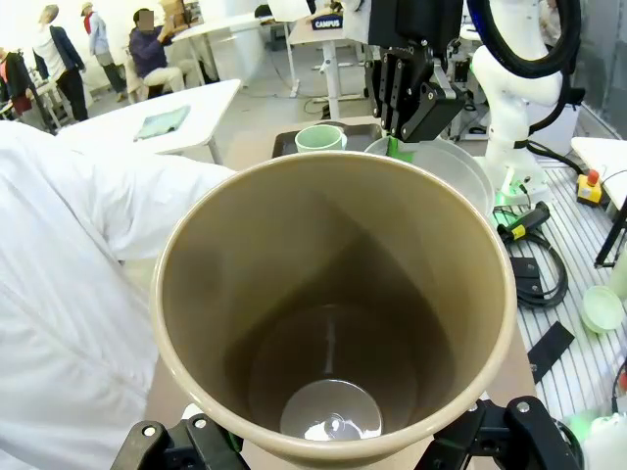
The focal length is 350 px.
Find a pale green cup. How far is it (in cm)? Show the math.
Position in the image: (316, 137)
Edge pixels: (295, 139), (345, 136)
Span in pixels = sqrt((345 - 295)^2 + (139 - 136)^2) = 50 px
Physical span ≈ 9.2 cm
Depth = focal length * physical span / span in pixels = 350 * 9.2 / 50 = 64.4 cm
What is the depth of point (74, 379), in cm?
36.6
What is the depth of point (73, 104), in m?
3.257
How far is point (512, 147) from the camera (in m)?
0.831
